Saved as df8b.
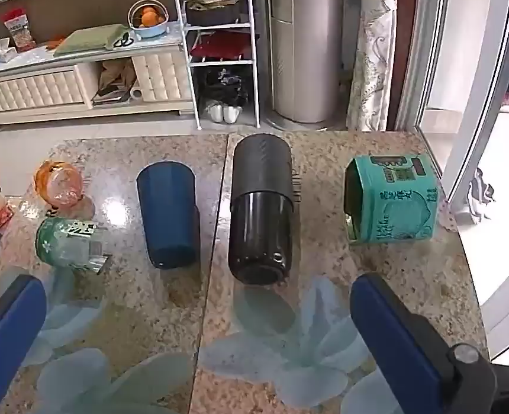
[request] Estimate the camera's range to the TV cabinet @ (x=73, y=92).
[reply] The TV cabinet @ (x=73, y=92) sits about 1.79 m away.
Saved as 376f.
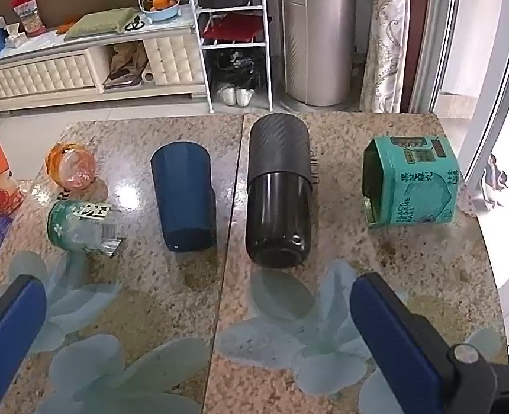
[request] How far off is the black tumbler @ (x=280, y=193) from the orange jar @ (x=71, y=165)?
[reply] The distance is about 0.29 m.
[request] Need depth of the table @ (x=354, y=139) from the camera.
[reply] 0.52 m, roughly.
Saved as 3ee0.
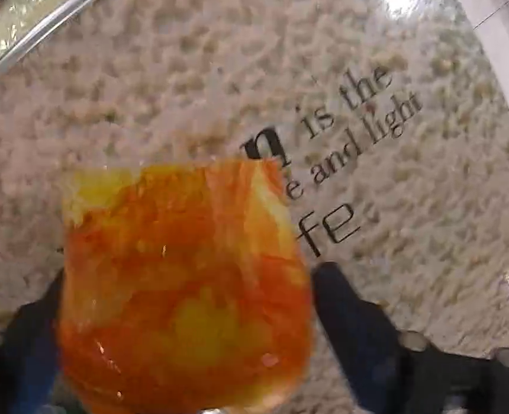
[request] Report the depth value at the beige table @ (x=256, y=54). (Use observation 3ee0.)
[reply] I'd estimate 0.09 m.
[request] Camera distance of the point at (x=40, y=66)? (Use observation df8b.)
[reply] Roughly 1.64 m from the viewpoint.
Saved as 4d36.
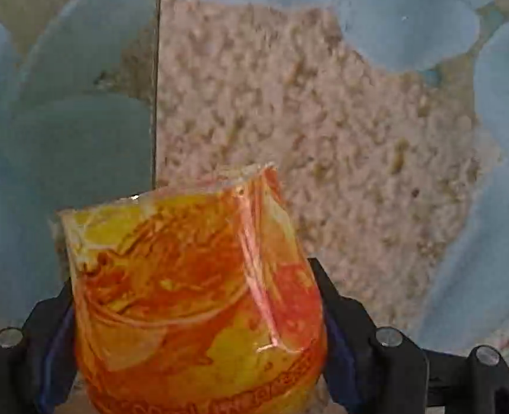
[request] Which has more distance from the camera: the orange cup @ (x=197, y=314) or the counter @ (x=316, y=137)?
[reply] The counter, I'd say.
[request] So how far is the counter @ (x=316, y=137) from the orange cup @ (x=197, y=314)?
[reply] My estimate is 0.10 m.
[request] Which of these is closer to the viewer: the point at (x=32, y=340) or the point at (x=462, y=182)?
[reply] That's the point at (x=32, y=340).
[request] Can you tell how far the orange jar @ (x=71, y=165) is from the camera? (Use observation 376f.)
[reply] It's 0.45 m away.
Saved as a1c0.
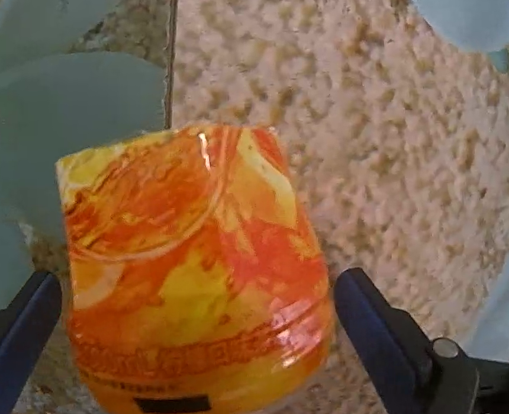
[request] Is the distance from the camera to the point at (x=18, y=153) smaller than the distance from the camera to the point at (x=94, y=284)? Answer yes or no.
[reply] no
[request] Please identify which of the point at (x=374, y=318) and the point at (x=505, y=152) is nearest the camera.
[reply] Looks like the point at (x=374, y=318).
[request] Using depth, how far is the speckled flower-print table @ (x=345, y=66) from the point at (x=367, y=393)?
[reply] The distance is about 0.13 m.
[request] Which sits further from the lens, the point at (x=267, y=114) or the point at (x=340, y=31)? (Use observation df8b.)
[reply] I think the point at (x=267, y=114).
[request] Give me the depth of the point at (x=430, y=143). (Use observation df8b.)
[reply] The depth is 1.71 m.
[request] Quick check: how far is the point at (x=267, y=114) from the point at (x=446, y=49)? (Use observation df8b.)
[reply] It comes to 0.97 m.
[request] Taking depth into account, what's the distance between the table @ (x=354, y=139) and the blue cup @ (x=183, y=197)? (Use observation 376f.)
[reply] approx 0.28 m
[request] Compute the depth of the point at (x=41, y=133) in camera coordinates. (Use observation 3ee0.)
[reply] It's about 0.09 m away.
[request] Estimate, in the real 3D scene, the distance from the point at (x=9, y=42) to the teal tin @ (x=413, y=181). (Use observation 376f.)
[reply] Roughly 2.32 m in a straight line.
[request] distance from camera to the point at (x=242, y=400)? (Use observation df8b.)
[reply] The depth is 0.32 m.
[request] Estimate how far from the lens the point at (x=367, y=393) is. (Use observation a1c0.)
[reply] Its depth is about 0.13 m.
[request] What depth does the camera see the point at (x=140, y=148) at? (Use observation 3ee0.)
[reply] It's about 0.10 m away.
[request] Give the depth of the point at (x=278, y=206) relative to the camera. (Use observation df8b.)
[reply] It's about 0.40 m away.
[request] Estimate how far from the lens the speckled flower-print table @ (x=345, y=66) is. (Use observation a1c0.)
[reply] 0.11 m from the camera.
